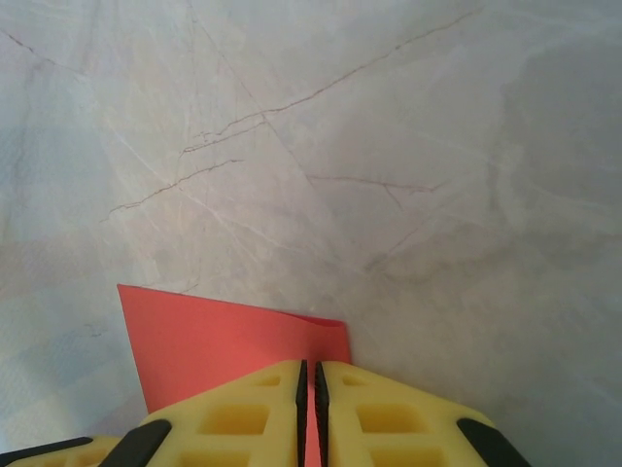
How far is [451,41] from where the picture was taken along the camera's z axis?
0.201 ft

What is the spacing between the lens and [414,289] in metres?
0.075

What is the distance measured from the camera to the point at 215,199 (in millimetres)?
100

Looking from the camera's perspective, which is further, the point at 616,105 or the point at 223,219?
the point at 223,219

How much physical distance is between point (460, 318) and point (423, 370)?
0.58 inches

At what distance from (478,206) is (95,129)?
0.117 meters

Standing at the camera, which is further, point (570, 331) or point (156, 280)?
point (156, 280)

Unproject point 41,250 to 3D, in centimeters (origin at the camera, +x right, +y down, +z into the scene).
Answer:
(-11.9, 0.7, 17.0)

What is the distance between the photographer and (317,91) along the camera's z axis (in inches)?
3.01

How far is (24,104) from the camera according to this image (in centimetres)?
14.6

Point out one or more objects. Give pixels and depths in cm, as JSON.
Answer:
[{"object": "thin slit", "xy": [327, 321], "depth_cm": 8.9}, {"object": "paper", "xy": [224, 342], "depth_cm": 11.3}]

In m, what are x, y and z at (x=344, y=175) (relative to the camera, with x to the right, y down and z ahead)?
(0.008, -0.012, 0.078)

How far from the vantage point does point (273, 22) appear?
0.078m

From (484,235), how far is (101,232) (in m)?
0.126

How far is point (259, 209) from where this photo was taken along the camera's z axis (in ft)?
0.303

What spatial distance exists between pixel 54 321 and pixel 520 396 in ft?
0.642

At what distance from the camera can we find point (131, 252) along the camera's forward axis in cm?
12.9

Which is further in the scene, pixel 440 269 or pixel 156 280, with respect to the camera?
pixel 156 280
